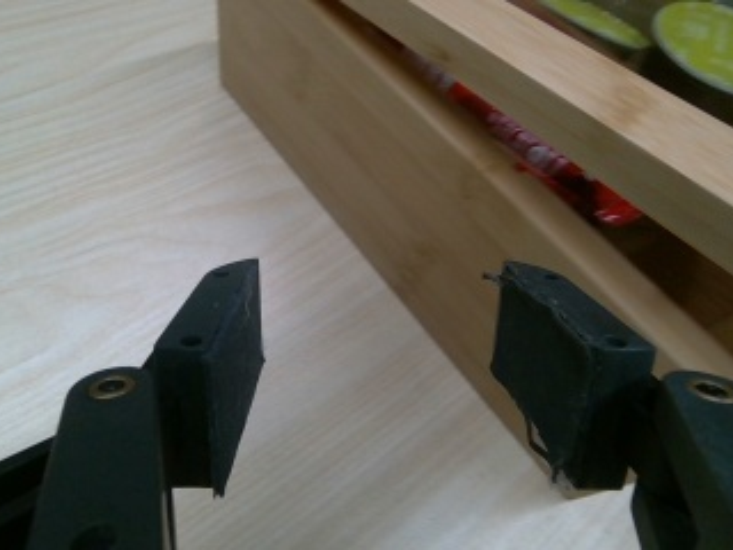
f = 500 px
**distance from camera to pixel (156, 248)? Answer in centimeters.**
18 cm.

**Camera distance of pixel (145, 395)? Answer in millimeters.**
66 mm.

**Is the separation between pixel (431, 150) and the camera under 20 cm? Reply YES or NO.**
YES.

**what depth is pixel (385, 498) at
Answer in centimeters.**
15 cm.

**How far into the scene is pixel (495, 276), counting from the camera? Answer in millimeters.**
140 mm.

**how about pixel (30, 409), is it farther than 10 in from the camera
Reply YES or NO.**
NO.

